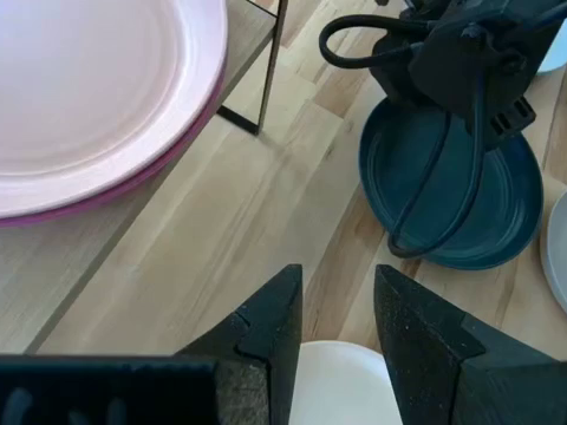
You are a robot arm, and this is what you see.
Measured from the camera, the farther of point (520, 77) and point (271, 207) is point (271, 207).
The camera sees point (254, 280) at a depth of 33.4 centimetres.
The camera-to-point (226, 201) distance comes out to 35.3 centimetres.
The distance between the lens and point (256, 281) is 33.4 centimetres.
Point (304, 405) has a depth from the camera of 30.5 centimetres.
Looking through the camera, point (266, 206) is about 35.7 centimetres away.
